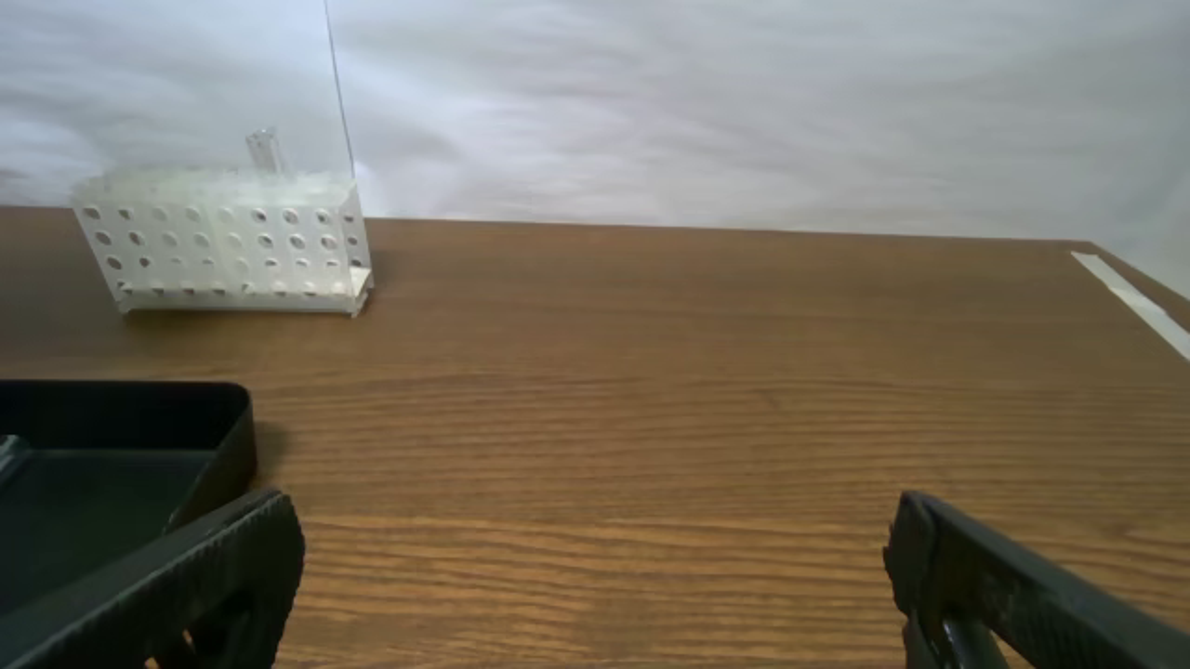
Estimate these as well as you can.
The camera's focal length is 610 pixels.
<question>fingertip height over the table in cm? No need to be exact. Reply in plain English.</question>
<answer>I'd estimate 17 centimeters.</answer>
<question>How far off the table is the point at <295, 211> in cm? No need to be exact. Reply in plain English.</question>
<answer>It's 8 centimeters up.</answer>
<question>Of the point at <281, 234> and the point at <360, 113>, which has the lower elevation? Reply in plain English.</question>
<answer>It's the point at <281, 234>.</answer>
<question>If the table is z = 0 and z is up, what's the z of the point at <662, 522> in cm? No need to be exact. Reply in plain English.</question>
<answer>It's 0 centimeters up.</answer>
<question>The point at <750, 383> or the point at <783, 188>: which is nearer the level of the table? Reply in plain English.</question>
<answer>It's the point at <750, 383>.</answer>
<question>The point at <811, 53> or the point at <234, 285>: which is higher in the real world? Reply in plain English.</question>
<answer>It's the point at <811, 53>.</answer>
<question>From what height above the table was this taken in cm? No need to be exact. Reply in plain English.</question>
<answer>The camera is at 25 centimeters.</answer>
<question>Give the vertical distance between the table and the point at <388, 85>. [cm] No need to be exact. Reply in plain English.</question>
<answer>Its height is 13 centimeters.</answer>
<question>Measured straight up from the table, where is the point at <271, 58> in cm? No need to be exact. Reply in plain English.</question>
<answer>It's 15 centimeters up.</answer>
